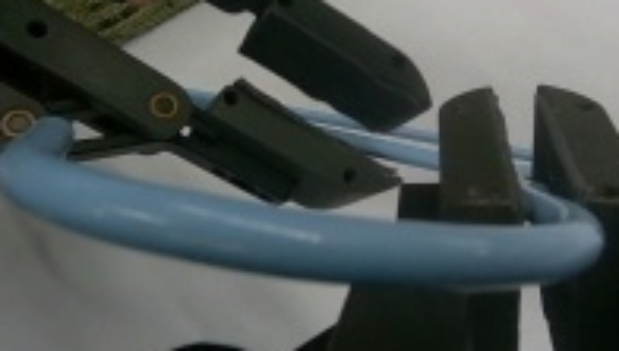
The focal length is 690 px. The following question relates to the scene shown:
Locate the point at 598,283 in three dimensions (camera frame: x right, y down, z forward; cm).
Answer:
(3.2, 1.2, 7.2)

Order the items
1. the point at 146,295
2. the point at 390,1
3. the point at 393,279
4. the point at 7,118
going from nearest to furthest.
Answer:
the point at 393,279 < the point at 7,118 < the point at 146,295 < the point at 390,1

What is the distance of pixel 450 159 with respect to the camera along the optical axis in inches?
3.26

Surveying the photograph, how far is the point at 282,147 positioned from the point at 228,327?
0.129m

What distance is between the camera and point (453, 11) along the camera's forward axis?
11.95 inches

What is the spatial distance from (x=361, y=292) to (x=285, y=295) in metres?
0.190

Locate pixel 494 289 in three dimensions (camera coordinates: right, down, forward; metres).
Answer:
(0.018, 0.011, 0.064)

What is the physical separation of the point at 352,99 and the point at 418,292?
3.78 inches

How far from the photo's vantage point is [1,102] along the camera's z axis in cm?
12.8

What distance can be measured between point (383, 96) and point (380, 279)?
9.6 cm

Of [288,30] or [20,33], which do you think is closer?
[20,33]

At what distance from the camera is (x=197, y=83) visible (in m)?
0.317

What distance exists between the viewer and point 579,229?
0.069 metres

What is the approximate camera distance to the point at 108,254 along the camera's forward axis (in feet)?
0.925

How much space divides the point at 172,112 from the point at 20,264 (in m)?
0.181

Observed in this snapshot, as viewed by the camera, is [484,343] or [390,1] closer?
[484,343]

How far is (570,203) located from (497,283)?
1.8 centimetres

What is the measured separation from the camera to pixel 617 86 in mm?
261

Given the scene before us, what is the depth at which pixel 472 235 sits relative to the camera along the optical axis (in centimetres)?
6.3

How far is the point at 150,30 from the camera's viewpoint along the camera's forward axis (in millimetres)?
342

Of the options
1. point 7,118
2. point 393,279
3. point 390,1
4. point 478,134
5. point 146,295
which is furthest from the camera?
point 390,1

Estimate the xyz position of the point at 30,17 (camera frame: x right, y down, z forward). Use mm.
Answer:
(-47, -28, 128)

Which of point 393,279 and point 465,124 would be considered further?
point 465,124
